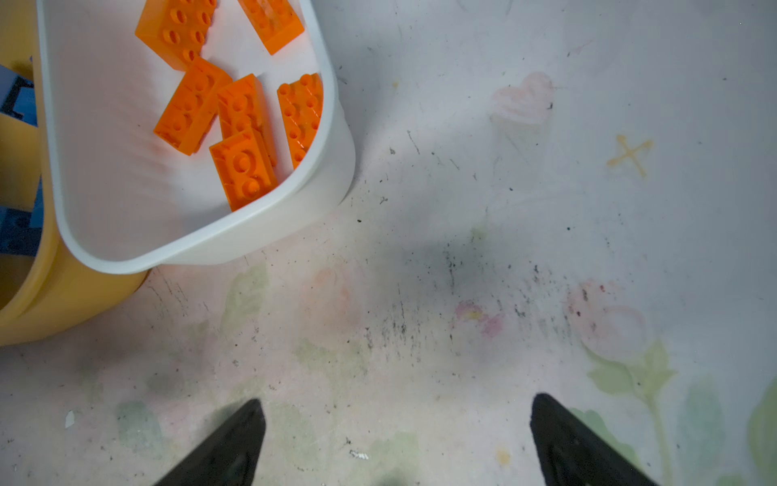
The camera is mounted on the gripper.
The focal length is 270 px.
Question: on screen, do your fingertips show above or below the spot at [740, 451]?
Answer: above

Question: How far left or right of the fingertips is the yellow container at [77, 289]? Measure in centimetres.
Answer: left by 18.9

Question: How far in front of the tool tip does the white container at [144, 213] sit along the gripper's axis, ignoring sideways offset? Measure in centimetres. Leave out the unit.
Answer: 11.3

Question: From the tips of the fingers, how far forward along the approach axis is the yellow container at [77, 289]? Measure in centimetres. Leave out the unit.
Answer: 7.8

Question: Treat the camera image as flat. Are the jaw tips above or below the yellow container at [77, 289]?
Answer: below

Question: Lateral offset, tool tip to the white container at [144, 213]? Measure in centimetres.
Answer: left by 16.4

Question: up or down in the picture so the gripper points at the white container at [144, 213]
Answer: up

